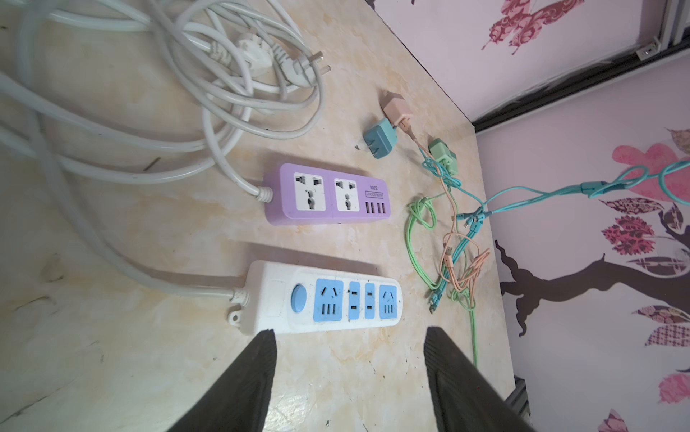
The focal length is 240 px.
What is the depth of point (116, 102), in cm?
16.5
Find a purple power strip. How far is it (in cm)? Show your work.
Location: (317, 195)
Opposite edges: (327, 170), (327, 223)
Span in the image = 223 - 170 = 53 px
True span ~ 5.2 cm
Distance = focal length * true span / span in the image = 240 * 5.2 / 53 = 23.5 cm
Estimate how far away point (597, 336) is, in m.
0.573
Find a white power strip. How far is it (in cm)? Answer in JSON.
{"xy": [300, 299], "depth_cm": 19.9}
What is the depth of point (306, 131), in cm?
23.5
